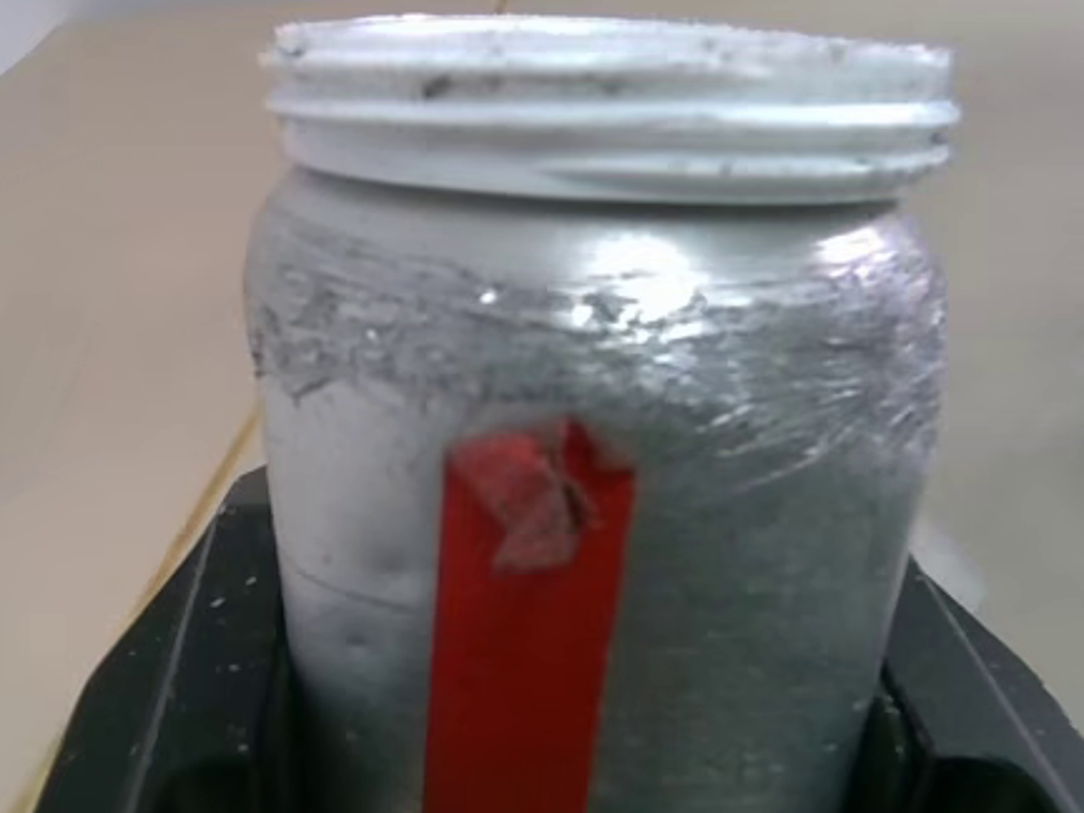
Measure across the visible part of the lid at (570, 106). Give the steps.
Real size ≈ 4.1 cm
Edges: (273, 95), (952, 122)
Size in the image = sqrt((952 - 273)^2 + (122 - 95)^2) = 680 px
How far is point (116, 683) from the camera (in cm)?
6.2
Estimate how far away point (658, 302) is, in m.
0.054
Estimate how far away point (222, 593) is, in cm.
6.9
